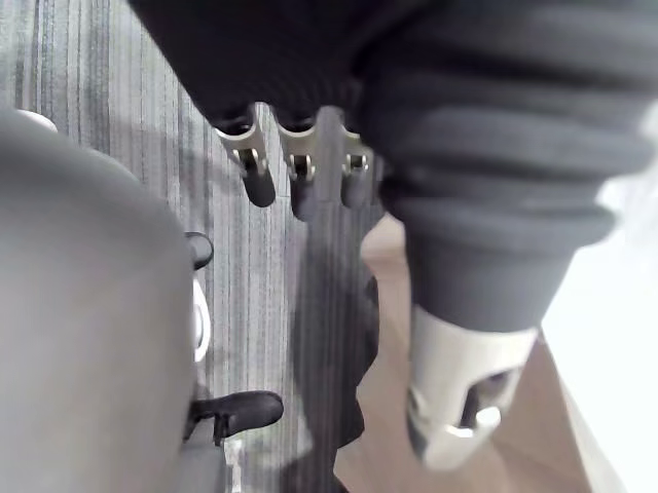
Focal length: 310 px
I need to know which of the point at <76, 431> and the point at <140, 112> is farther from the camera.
The point at <140, 112> is deeper.

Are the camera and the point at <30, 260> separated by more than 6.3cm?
Yes.

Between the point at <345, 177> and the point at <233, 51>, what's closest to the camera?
Closer: the point at <233, 51>

